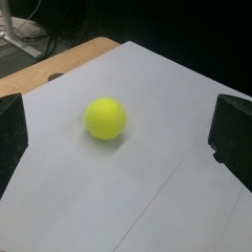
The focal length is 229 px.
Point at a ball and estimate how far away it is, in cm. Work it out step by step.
Position in the image: (105, 119)
Opposite edges: (105, 97), (105, 140)
Apparent span = 140 − 97 = 43 px
Physical span ≈ 6.6 cm
Distance = focal length × physical span ÷ apparent span = 229 × 6.6 ÷ 43 = 35.1 cm
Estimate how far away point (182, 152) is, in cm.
37.7
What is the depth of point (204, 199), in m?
0.321
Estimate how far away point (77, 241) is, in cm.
26.4
